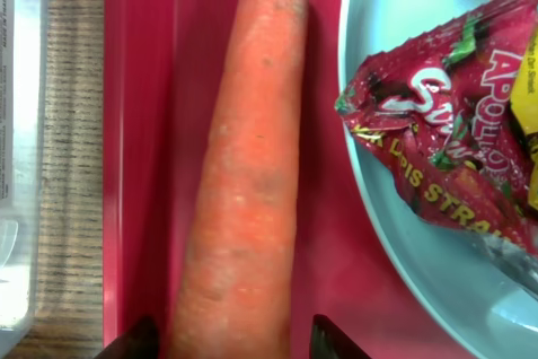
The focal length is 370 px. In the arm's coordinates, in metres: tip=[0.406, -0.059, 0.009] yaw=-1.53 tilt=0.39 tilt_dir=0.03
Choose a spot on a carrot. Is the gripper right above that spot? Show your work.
Carrot: pixel (228, 346)
Going straight down, the gripper lands at: (233, 334)
Error right in the image: about -0.001 m
Error up in the image: about 0.005 m (measured parallel to the ground, though from here the point appears below the landing spot)
Image right, in the arm's axes = (cos(yaw), sin(yaw)) = (cos(-1.53), sin(-1.53)) = (0.041, -0.999)
Image up, in the arm's axes = (-sin(yaw), cos(yaw)) = (0.999, 0.041)
Move = error right * image right + error up * image up = -0.001 * (0.041, -0.999) + 0.005 * (0.999, 0.041) = (0.005, 0.001) m
Target = tip + move = (0.406, -0.059) + (0.005, 0.001) = (0.411, -0.058) m
Distance to move = sqrt(0.005^2 + 0.001^2) = 0.005 m
Lined up (within 0.02 m)? 0.005 < 0.02, so yes
